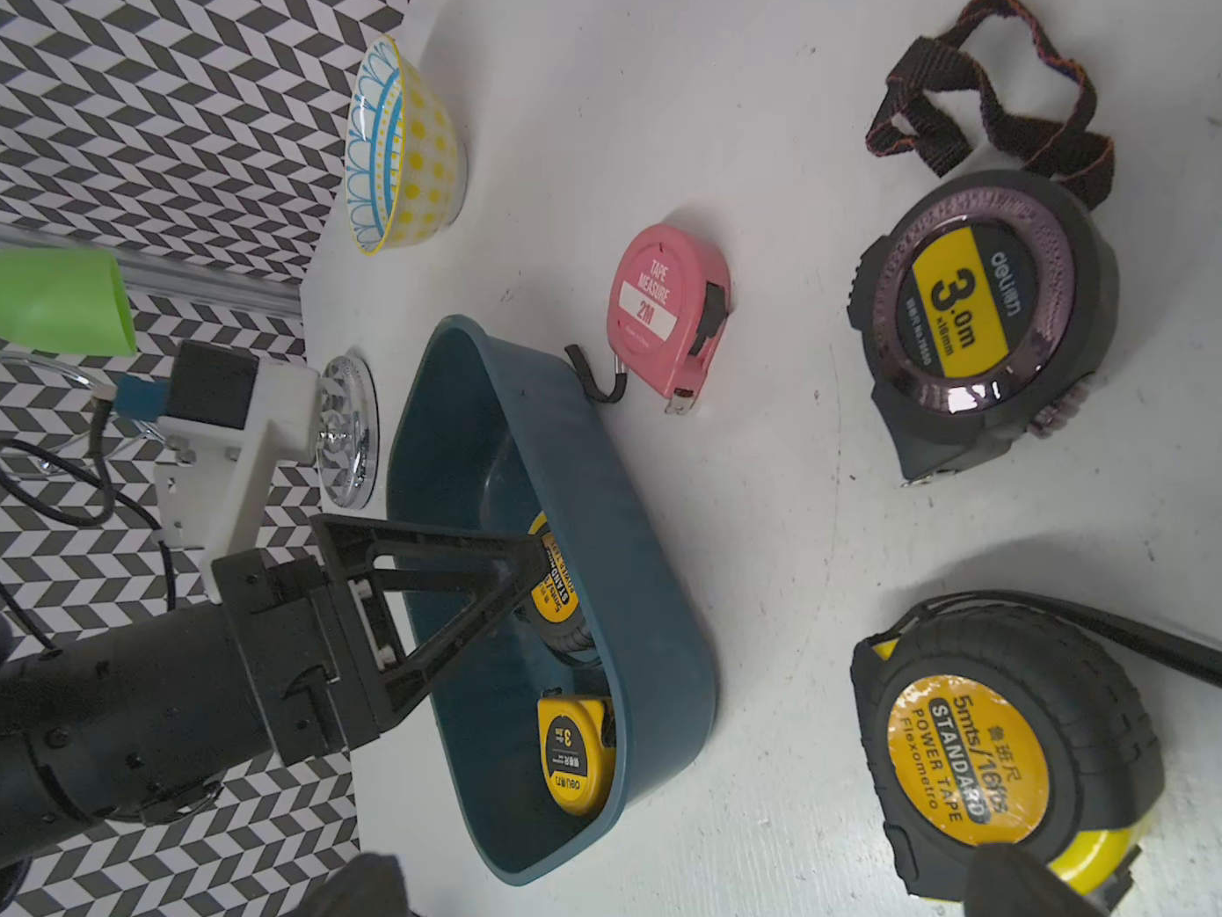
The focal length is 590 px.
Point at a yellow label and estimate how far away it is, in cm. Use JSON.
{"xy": [969, 760], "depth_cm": 14.6}
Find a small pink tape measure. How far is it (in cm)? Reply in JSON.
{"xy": [670, 294], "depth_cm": 23.2}
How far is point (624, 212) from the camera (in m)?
0.280
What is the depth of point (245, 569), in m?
0.183
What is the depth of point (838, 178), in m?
0.201
